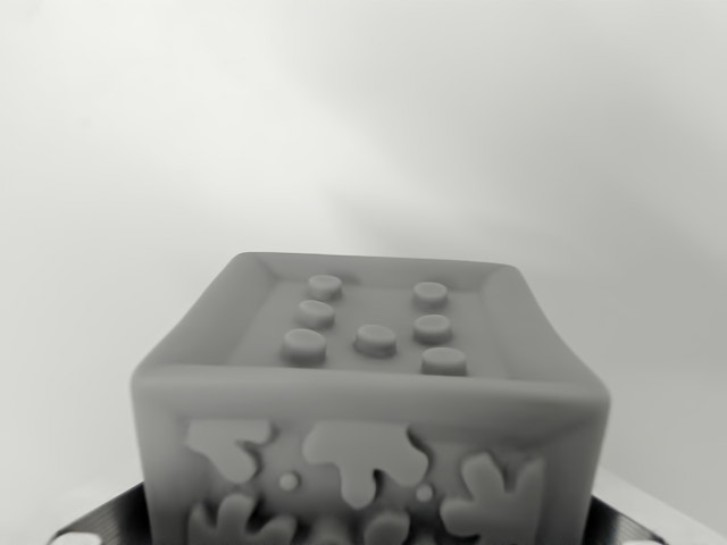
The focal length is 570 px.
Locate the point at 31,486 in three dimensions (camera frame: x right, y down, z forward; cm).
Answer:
(-12.4, 7.7, 21.0)

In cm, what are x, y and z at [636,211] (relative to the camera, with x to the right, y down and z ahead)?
(8.4, -2.0, 18.3)

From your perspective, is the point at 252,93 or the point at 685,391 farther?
the point at 685,391

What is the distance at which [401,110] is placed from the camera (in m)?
0.174

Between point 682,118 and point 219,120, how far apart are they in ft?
0.459

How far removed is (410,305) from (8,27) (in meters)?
0.153

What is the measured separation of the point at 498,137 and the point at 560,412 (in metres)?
0.122

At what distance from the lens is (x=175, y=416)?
71 mm

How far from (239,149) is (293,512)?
12.7 centimetres

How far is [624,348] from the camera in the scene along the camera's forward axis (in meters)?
0.197

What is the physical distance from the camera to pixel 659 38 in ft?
0.554

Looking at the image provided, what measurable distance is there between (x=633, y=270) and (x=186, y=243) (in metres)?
0.145

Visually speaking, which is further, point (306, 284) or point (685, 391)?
point (685, 391)

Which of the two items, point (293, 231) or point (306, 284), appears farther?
point (293, 231)

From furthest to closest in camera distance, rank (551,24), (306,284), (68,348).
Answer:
(68,348) > (551,24) > (306,284)

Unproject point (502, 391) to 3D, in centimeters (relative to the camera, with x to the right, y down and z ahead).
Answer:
(1.6, 1.4, 7.0)

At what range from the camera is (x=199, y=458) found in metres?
0.073

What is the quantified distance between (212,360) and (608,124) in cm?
14.8

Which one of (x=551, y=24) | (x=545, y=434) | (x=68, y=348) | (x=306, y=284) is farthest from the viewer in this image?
(x=68, y=348)

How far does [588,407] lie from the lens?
71 mm

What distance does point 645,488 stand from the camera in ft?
0.699

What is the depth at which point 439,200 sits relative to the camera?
0.597 ft

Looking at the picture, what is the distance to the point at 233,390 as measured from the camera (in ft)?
0.228
